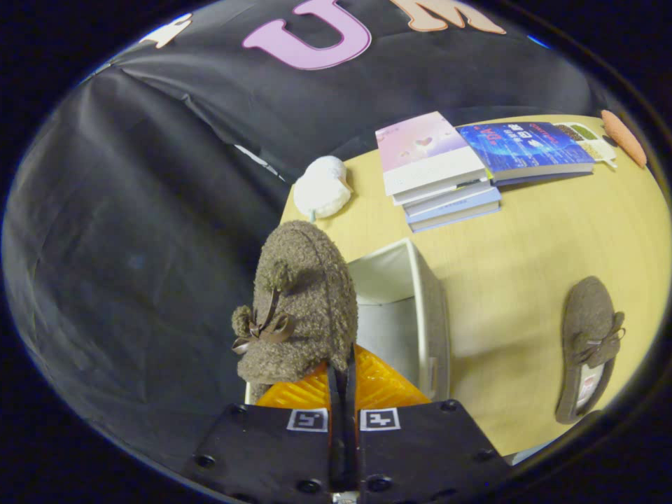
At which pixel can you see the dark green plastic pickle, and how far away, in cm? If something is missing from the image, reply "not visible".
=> not visible
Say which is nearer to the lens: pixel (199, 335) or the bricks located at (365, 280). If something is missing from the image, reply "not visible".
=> not visible
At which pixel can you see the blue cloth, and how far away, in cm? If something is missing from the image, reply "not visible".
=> not visible
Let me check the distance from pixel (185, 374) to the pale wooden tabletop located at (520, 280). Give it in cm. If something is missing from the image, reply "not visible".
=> 76.5
